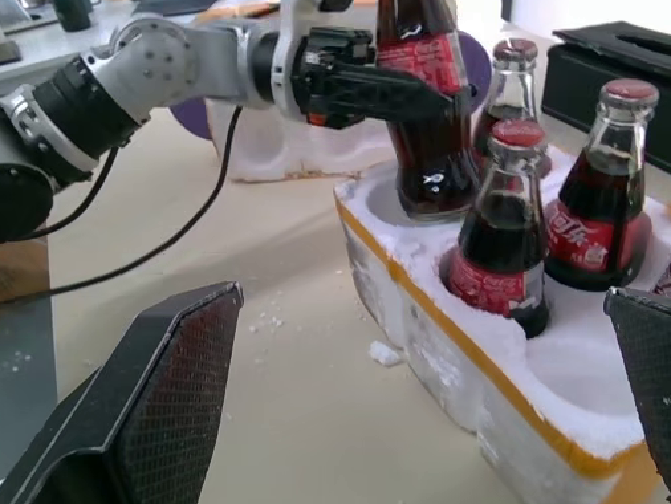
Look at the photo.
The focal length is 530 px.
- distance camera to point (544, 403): 0.226 m
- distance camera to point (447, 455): 0.313 m
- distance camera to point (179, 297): 0.085 m
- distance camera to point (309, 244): 0.498 m
